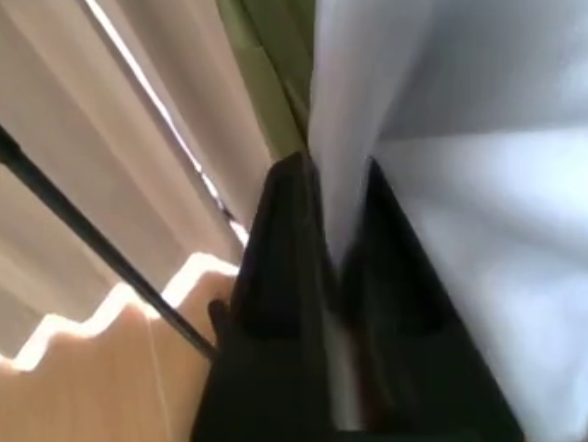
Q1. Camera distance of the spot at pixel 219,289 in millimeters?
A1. 1255 millimetres.

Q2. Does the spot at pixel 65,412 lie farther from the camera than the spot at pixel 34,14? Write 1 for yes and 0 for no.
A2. 1

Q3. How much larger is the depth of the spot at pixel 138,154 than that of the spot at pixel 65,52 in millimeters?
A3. 204 millimetres.

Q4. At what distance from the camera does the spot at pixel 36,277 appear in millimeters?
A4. 1108 millimetres.

